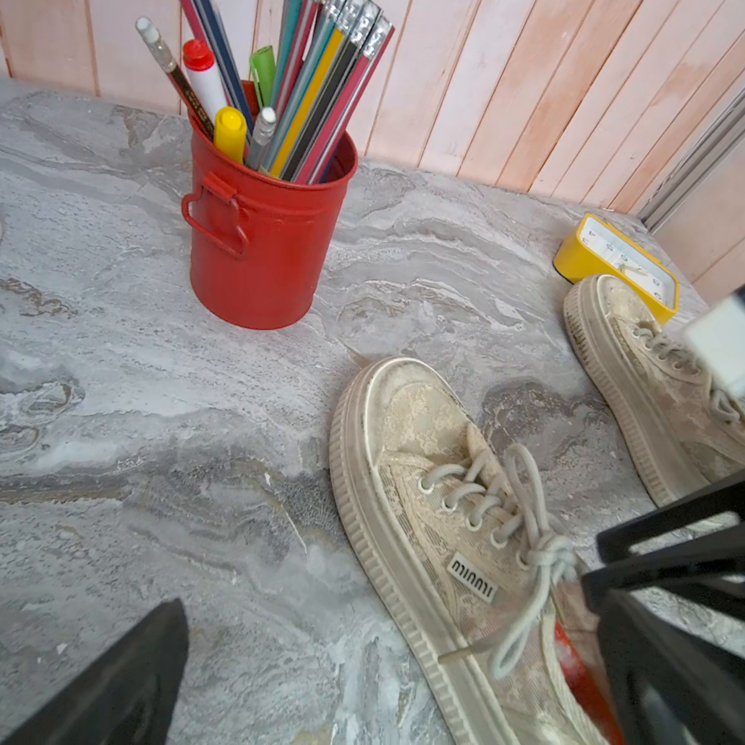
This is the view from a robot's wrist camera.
From the fingertips, the distance to the shoe near 462,552 comes to 0.126 m.
Relative to the jaws, the side-to-side position of the shoelace near 547,558 is 0.066 m right.
